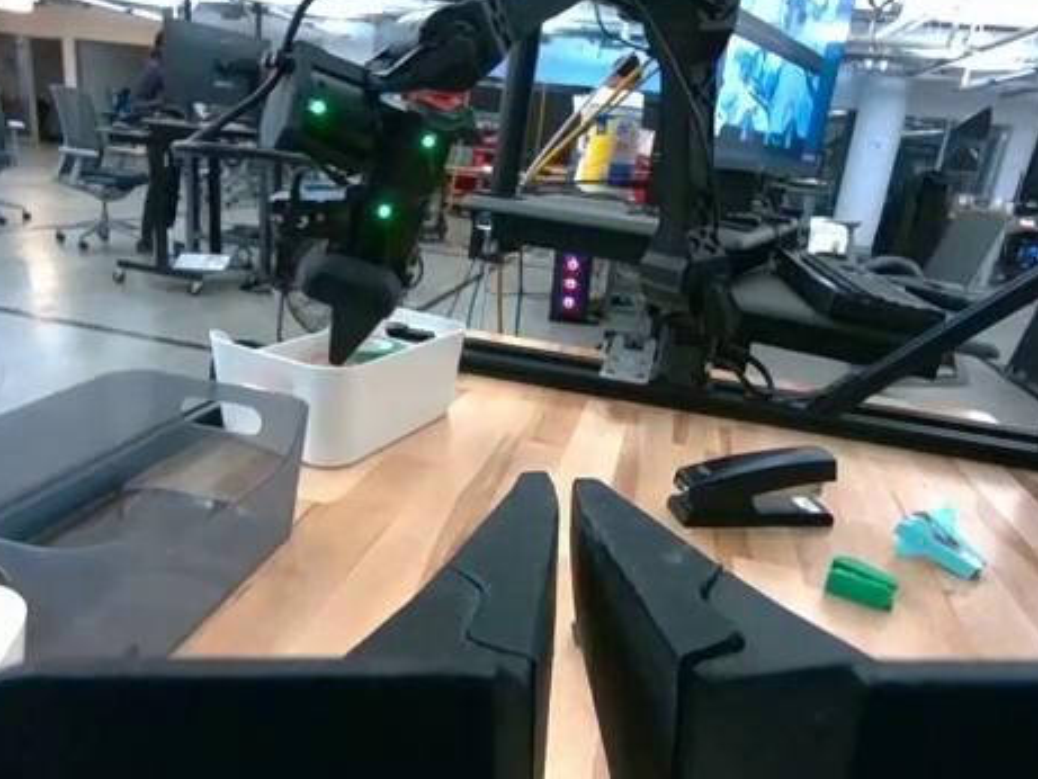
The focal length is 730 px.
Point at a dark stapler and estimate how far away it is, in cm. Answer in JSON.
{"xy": [739, 487], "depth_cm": 52.6}
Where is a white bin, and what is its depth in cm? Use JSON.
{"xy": [383, 397], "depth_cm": 60.0}
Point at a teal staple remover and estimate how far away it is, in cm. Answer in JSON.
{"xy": [928, 539], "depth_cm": 51.8}
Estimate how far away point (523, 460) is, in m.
0.612
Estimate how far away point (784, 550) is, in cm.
50.8
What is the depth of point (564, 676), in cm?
36.3
